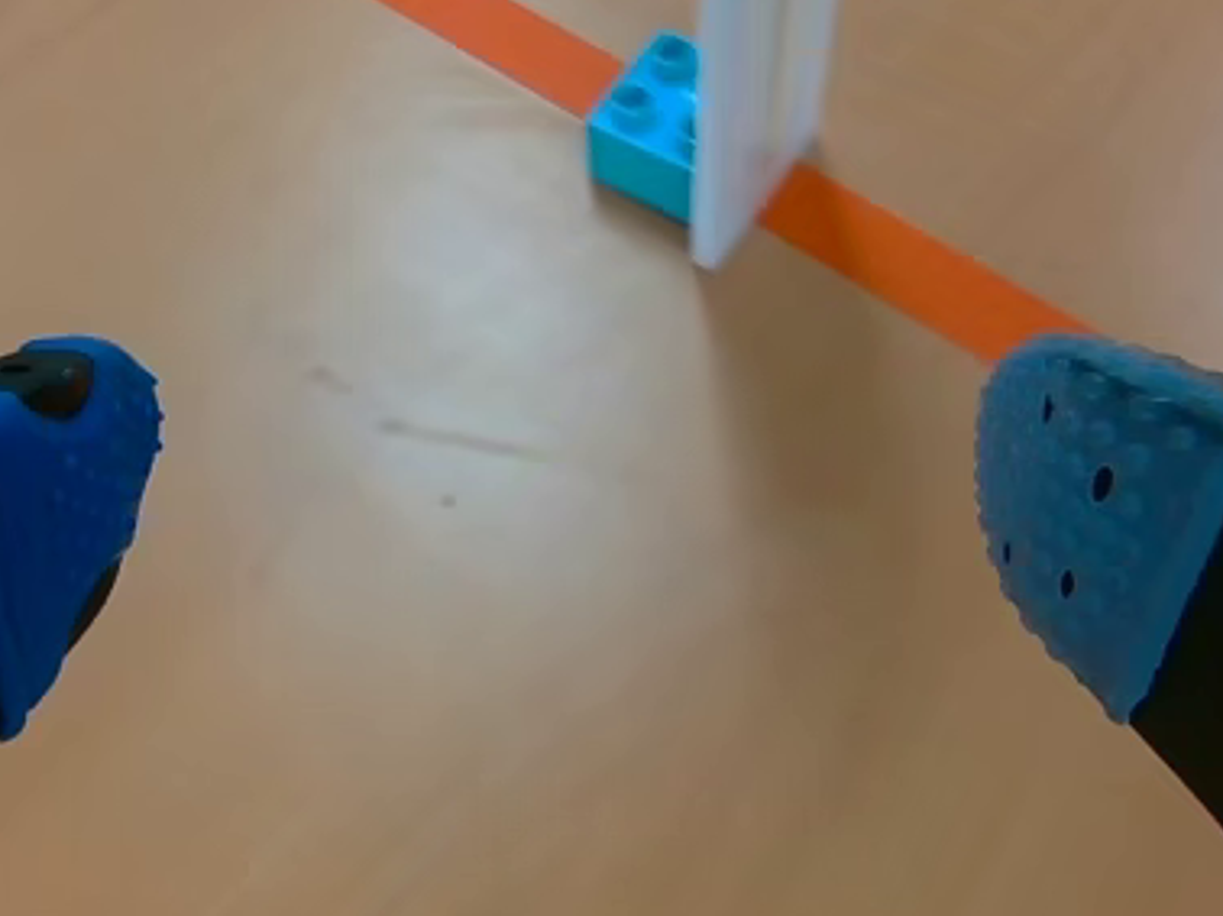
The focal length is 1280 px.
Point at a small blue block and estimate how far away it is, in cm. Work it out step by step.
Location: (639, 131)
Opposite edges: (637, 199), (645, 51)
Size in the image = √((645 - 637)² + (199 - 51)²) = 148 px
Physical size ≈ 3.3 cm
Depth = focal length · physical size / size in the image = 1280 · 3.3 / 148 = 28.5 cm
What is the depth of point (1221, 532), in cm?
9.0
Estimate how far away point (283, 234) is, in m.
0.28
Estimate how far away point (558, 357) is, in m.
0.26
